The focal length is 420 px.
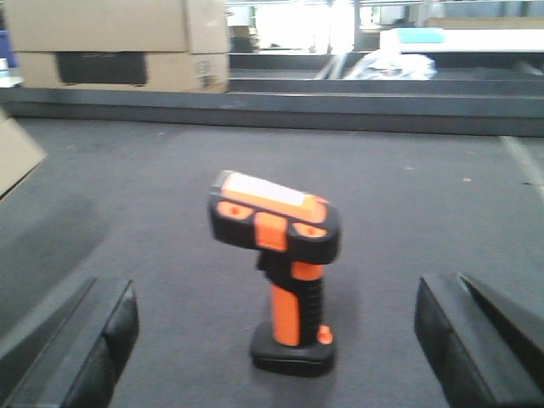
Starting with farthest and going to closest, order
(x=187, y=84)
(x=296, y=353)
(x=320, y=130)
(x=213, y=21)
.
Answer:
(x=213, y=21) → (x=187, y=84) → (x=320, y=130) → (x=296, y=353)

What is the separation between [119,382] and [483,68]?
179.9cm

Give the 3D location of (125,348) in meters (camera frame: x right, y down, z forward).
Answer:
(-0.035, 0.037, 0.100)

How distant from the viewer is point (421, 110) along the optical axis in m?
0.868

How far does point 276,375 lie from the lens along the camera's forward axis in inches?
15.39

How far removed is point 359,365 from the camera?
15.59 inches

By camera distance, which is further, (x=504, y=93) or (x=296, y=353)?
(x=504, y=93)

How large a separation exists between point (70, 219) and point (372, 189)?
47.7 cm

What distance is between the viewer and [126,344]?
0.101m

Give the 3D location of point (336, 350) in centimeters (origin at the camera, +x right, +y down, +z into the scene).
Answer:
(6.3, 15.5, 41.3)

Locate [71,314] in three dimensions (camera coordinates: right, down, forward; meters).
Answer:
(-0.044, 0.027, 0.094)

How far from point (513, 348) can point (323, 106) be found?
85.7cm

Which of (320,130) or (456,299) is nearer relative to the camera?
(456,299)

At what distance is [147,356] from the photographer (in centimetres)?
41.7

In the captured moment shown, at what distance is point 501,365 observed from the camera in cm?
7.8

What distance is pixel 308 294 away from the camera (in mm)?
347

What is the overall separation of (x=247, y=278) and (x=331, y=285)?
0.330 ft

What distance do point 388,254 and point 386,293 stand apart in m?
0.073

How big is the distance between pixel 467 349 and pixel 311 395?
0.325 m

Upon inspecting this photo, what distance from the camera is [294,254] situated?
0.307 metres

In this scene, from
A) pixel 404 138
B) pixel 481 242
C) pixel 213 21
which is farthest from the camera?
pixel 213 21

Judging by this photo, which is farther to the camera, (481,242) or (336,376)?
(481,242)

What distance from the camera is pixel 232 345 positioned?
424 millimetres
